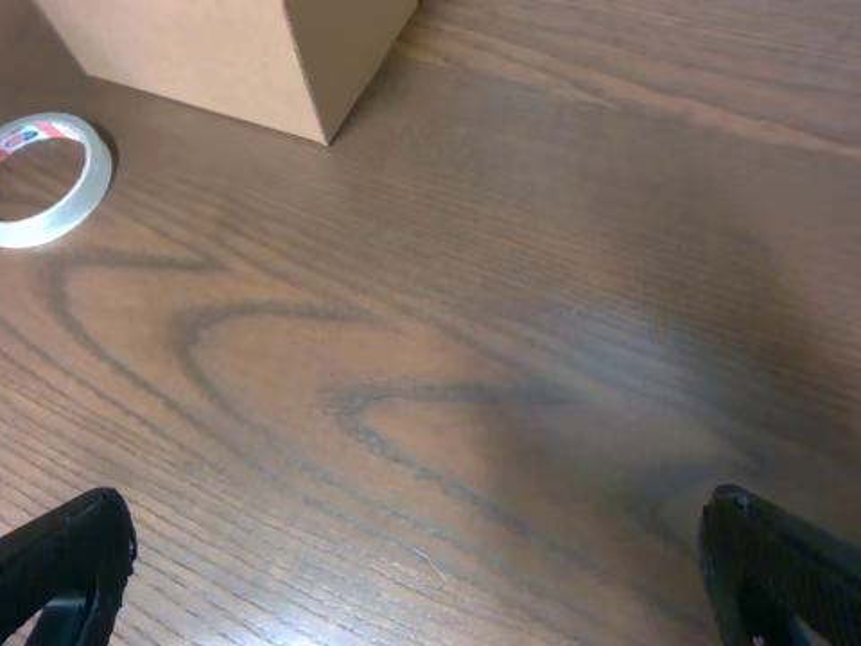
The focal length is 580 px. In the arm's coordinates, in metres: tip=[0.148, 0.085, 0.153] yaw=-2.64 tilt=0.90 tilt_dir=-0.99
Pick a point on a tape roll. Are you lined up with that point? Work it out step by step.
Tape roll: pixel (18, 234)
Spot straight below the gripper: (451, 582)
Offset right in the image ≈ -0.243 m
Offset up in the image ≈ 0.179 m
Image right, in the arm's axes = (cos(yaw), sin(yaw)) = (cos(-2.64), sin(-2.64)) = (-0.877, -0.481)
Image up, in the arm's axes = (-sin(yaw), cos(yaw)) = (0.481, -0.877)
Move = offset right × image right + offset up × image up = -0.243 × (-0.877, -0.481) + 0.179 × (0.481, -0.877) = (0.299, -0.040) m
New position = tip + move = (0.148, 0.085) + (0.299, -0.040) = (0.447, 0.045) m
Length of the move = √(0.299² + (-0.040)²) = 0.302 m
Lined up (within 0.02 m)? 0.302 ≥ 0.02, so no
